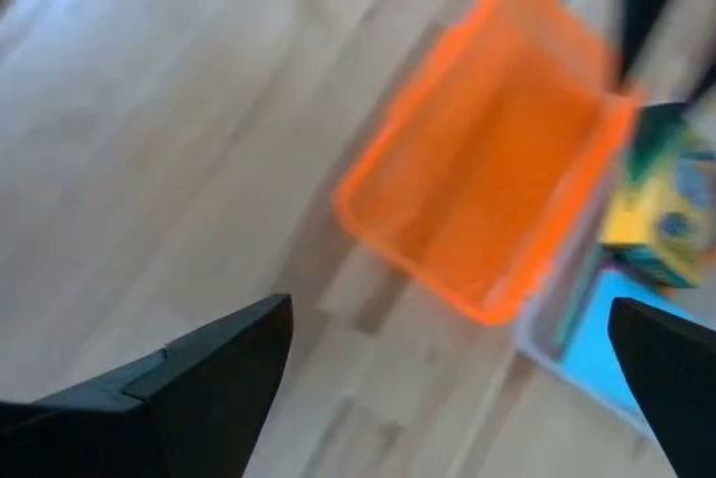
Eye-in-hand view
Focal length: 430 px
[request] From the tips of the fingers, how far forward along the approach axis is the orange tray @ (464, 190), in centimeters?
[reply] about 20.5 centimeters
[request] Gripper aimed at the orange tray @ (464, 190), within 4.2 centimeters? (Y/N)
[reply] Y
